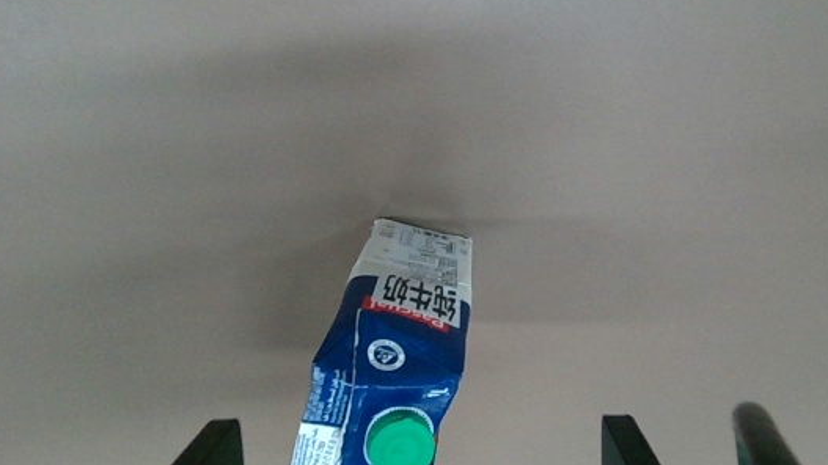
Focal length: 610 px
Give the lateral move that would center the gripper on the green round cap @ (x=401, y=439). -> 16 millimetres to the left
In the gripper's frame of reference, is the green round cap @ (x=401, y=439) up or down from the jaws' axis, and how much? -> 59 millimetres down
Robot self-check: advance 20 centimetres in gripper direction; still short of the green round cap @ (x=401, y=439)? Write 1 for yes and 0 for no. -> 0
